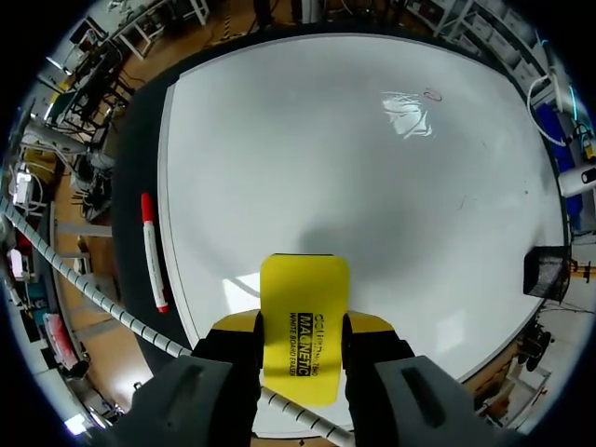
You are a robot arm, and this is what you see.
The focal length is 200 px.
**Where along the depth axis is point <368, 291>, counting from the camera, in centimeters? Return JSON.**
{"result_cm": 17}

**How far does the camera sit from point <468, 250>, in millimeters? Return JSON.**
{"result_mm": 169}

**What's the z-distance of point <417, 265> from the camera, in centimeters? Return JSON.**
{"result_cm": 17}

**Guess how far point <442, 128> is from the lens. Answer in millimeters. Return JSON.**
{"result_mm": 180}

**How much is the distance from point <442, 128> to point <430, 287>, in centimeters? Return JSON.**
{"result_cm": 19}

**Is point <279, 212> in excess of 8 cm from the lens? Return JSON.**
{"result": true}

